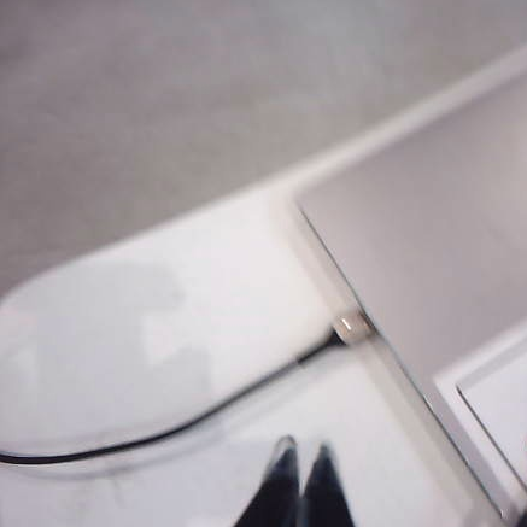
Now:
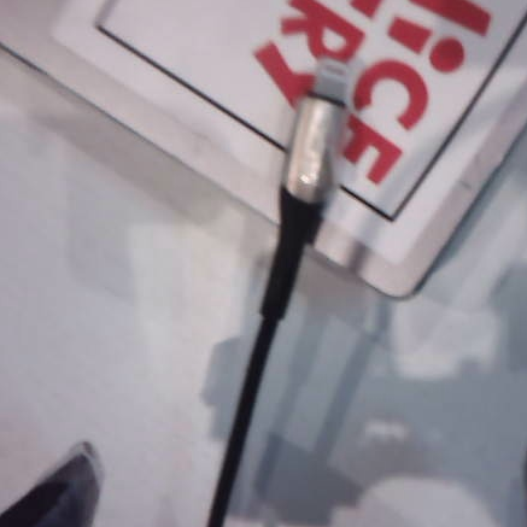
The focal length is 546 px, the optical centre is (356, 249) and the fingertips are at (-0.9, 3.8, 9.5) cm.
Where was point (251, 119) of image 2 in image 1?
[516, 469]
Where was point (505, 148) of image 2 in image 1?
out of view
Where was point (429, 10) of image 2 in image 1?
out of view
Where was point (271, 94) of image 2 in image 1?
out of view
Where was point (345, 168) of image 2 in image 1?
out of view
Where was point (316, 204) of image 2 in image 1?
out of view
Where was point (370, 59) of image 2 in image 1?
out of view
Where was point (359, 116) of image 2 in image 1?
out of view
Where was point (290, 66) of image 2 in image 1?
out of view
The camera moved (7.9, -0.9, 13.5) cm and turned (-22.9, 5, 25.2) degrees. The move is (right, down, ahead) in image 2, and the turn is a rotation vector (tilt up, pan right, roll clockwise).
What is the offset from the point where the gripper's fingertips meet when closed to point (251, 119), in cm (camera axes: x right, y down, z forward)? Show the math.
Same point in image 1: (516, 469)
Lens distortion: small
Without the rotation = (516, 469) rotated by (22.9, -5, -25.2) degrees = (486, 173)
Parallax in x = 486 − 251 = 235 px
Pixels from centre = 486 − 356 = 130 px
Depth = (focal length × move right − pixels from centre × move ahead) / parallax = (546 × 7.9 − 130 × 13.5) / 235 = (4313.4 − 1755) / 235 = 2558.4 / 235 = 10.9 cm
Right of the camera = (x − centre x) × depth / focal length = (251 − 356) × 10.9 / 546 = -2.1 cm
Down from the camera = (y − centre y) × depth / focal length = (119 − 249) × 10.9 / 546 = -2.6 cm
From the fingertips = (right, down, depth) − fingertips = (-2.1, -2.6, 10.9) − (-0.9, 3.8, 9.5) = (-1.2, -6.4, 1.4) cm
If I closed now, would that point be between the fingertips? no
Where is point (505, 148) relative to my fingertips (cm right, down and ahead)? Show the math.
Same point in image 1: out of view, so can't triangulate
Depth ≈ 10.5 cm
Right of the camera = (x − centre x) × depth / focal length = (505 − 356) × 10.5 / 546 = 2.9 cm
Down from the camera = (y − centre y) × depth / focal length = (148 − 249) × 10.5 / 546 = -1.9 cm
From the fingertips = (right, down, depth) − fingertips = (2.9, -1.9, 10.5) − (-0.9, 3.8, 9.5) = (3.8, -5.7, 1.0) cm
If I closed now, would that point be between the fingertips? no
